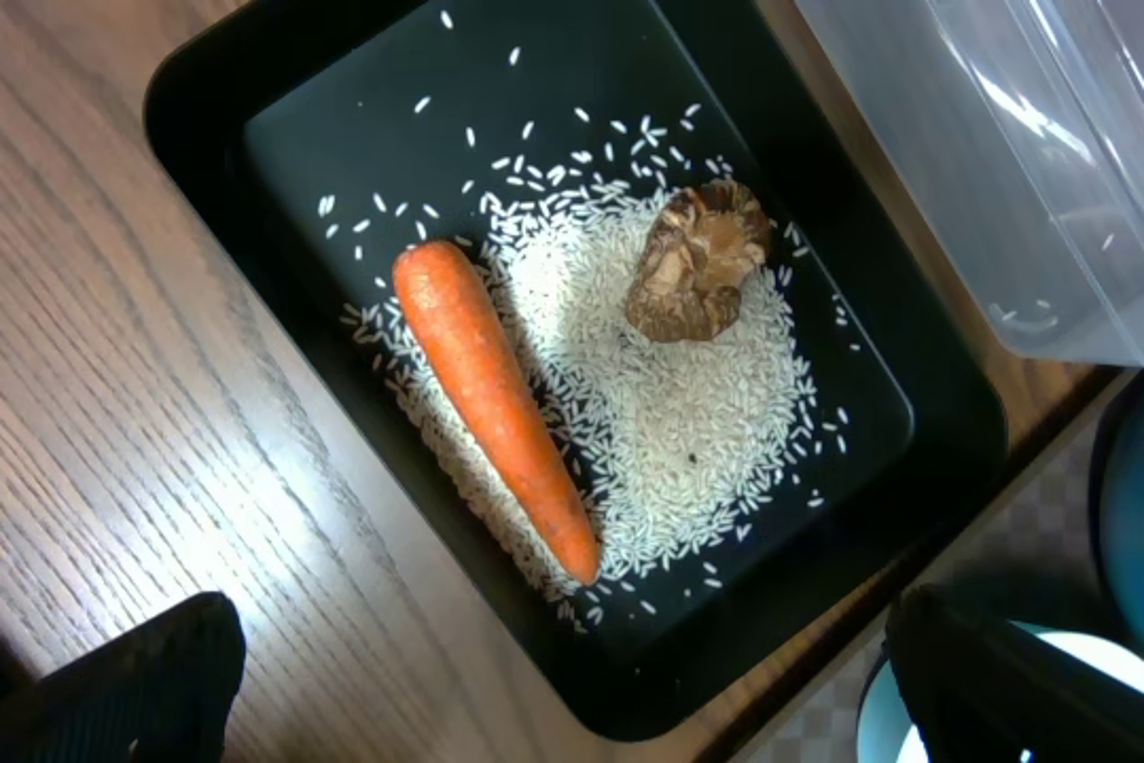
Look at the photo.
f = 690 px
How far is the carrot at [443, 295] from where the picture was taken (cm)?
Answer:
~22.5 cm
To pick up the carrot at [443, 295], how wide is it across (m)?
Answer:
~0.024 m
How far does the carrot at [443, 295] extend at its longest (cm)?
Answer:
~13.2 cm
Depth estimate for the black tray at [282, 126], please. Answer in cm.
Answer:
~24.5 cm
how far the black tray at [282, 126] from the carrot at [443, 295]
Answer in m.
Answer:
~0.091 m
